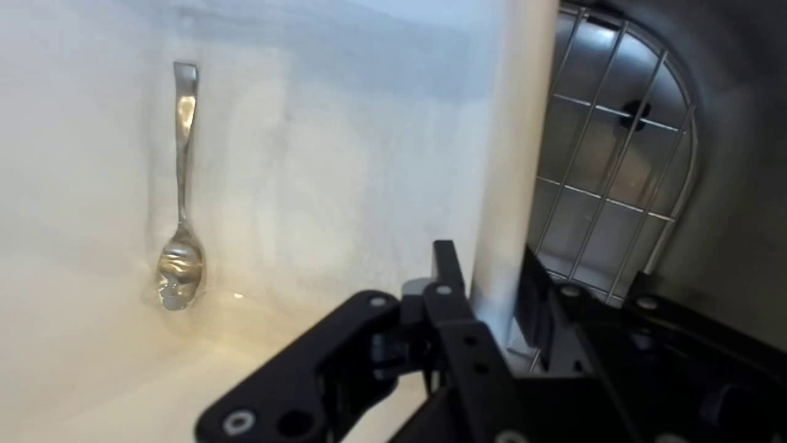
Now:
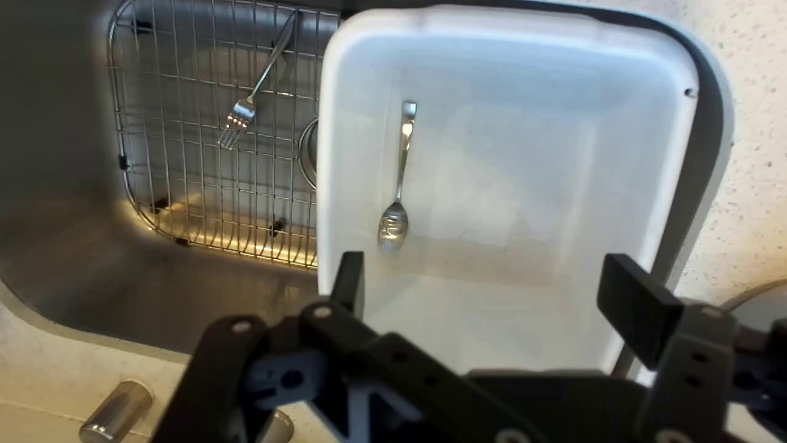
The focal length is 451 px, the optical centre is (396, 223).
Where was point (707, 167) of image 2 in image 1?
out of view
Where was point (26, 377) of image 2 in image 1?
out of view
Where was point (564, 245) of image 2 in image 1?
hidden
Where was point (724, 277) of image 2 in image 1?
out of view
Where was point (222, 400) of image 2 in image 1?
on the gripper
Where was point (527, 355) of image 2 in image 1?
out of view
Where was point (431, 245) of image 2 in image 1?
hidden
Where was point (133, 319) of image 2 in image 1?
out of view
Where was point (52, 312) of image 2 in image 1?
out of view
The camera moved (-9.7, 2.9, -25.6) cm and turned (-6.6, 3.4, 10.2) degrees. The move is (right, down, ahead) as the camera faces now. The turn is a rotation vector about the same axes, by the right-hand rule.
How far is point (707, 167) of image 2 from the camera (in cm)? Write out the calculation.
In image 1: out of view, so can't triangulate
Estimated depth ~ 34.9 cm
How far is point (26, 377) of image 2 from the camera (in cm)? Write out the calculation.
In image 1: out of view, so can't triangulate
Estimated depth ~ 55.6 cm
